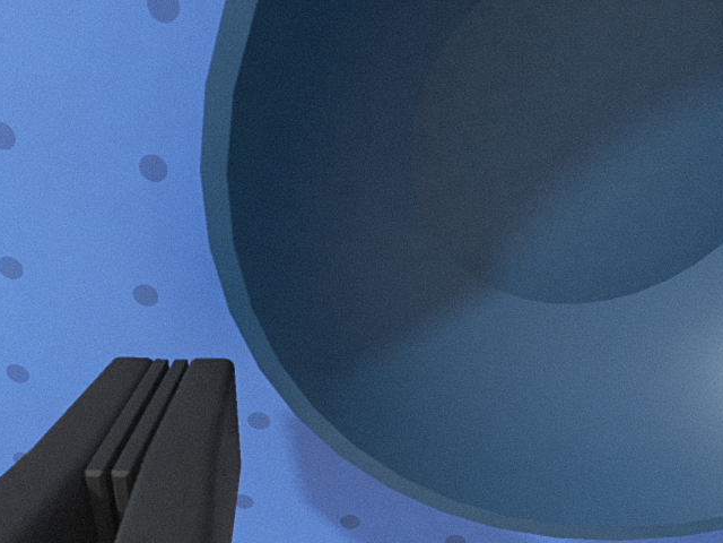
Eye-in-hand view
Euclidean the bowl seen at (526, 249)–the surface at (180, 95) (inches)	2.5
camera depth of the bowl seen at (526, 249) (inches)	3.9
distance from camera to the surface at (441, 293) (inches)	3.9
the surface at (463, 312) distance to camera (inches)	4.0
